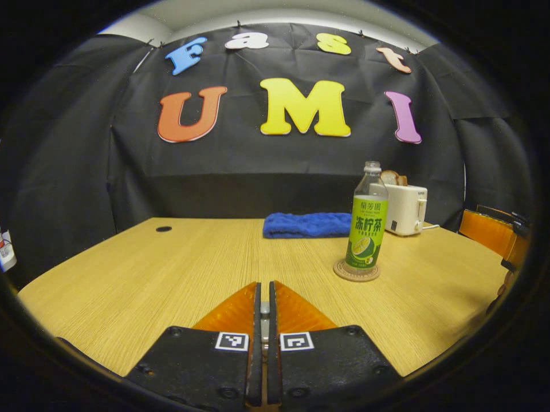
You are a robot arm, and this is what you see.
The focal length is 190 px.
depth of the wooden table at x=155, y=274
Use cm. 24.7
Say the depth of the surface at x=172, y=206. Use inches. 24.7
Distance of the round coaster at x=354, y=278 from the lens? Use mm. 260
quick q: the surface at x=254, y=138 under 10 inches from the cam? no
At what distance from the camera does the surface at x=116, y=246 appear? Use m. 0.320
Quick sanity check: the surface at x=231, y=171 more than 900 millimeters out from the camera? no
